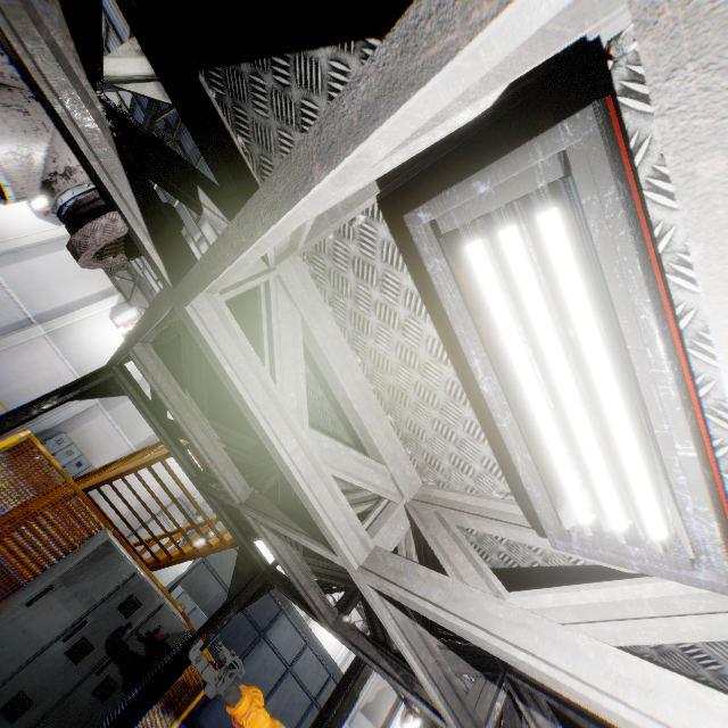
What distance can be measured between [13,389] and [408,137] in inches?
919

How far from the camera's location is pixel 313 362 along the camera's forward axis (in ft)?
9.64

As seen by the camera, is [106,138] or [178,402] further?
[178,402]

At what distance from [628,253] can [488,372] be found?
0.63m

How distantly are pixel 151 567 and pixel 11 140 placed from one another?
8.24m

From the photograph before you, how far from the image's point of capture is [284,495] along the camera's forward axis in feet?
12.1

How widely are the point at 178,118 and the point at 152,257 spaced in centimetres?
1152

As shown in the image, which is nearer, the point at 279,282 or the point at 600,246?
the point at 600,246

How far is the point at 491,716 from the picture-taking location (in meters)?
3.08

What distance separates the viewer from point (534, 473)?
5.11 ft

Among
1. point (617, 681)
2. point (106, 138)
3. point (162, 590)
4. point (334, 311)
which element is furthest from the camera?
point (162, 590)

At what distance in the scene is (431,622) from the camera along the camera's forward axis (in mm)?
2764

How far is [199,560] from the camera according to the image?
12.7 metres

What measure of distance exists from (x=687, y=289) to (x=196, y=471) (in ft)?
19.7

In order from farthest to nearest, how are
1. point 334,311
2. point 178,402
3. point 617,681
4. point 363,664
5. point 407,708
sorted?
1. point 407,708
2. point 363,664
3. point 178,402
4. point 334,311
5. point 617,681

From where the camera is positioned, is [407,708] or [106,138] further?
[407,708]

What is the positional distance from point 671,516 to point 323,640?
102 feet

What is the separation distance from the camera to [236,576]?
18.6 ft

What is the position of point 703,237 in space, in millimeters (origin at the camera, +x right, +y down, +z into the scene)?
(456, -170, 489)

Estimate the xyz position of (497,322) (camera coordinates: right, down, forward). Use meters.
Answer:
(0.47, -0.15, 1.28)

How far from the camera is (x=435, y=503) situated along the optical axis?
103 inches

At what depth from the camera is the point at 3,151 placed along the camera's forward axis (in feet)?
5.36

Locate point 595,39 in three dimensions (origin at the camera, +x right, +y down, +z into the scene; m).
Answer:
(0.63, -0.88, 0.98)
